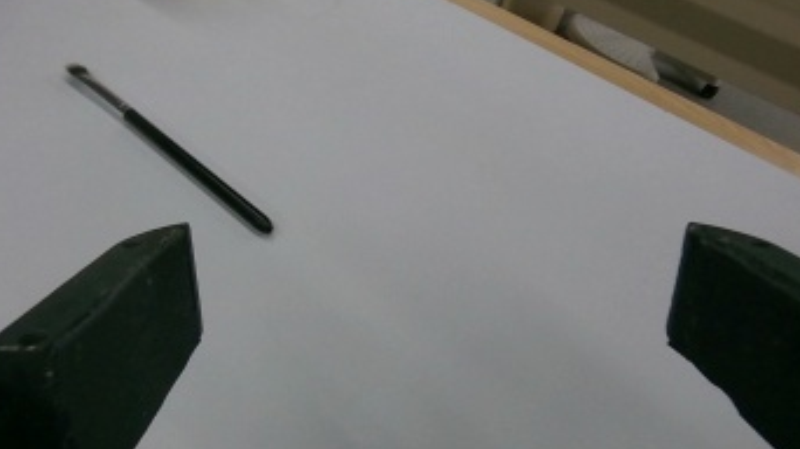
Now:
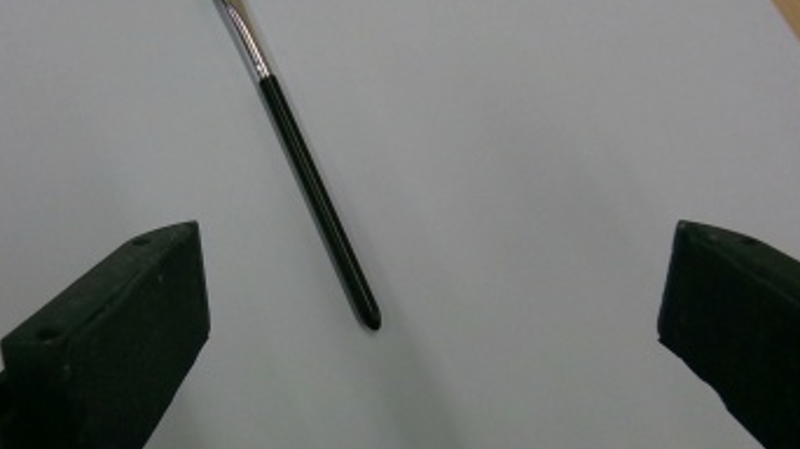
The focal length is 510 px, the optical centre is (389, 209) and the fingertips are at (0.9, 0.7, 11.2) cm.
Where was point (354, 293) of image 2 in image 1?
[244, 214]
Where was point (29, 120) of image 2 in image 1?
out of view
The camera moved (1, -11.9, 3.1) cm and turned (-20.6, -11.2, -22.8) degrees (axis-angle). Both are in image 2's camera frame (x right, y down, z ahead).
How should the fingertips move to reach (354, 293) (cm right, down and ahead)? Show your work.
Same point in image 1: (244, 214)
Lens distortion: small
Without the rotation = (244, 214) rotated by (20.6, 11.2, 22.8) degrees = (386, -10)
Disparity in y = -10 - 293 = -303 px
Pixels from centre = -10 - 209 = -219 px
Depth = (focal length * move down - pixels from centre * move ahead) / disparity = (510 * (-11.9) - (-219) * 3.1) / (-303) = (-6069 - (-678.9)) / (-303) = -5390.1 / (-303) = 17.8 cm
Right of the camera = (x - centre x) * depth / focal length = (354 - 389) * 17.8 / 510 = -1.2 cm
Down from the camera = (y - centre y) * depth / focal length = (293 - 209) * 17.8 / 510 = 2.9 cm
From the fingertips = (right, down, depth) - fingertips = (-1.2, 2.9, 17.8) - (0.9, 0.7, 11.2) = (-2.1, 2.2, 6.6) cm
Between the fingers? no
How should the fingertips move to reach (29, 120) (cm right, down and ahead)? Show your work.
Same point in image 1: out of view, so can't triangulate
Estimated depth ≈ 17.1 cm
Right of the camera = (x - centre x) * depth / focal length = (29 - 389) * 17.1 / 510 = -12.1 cm
Down from the camera = (y - centre y) * depth / focal length = (120 - 209) * 17.1 / 510 = -3.0 cm
From the fingertips = (right, down, depth) - fingertips = (-12.1, -3.0, 17.1) - (0.9, 0.7, 11.2) = (-13.0, -3.7, 5.9) cm
Between the fingers? no
